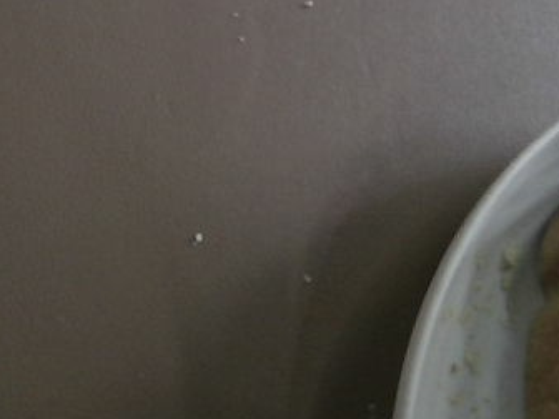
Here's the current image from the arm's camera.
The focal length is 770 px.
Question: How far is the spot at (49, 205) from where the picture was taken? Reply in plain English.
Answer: In this image, the depth of the spot at (49, 205) is roughly 16.5 centimetres.

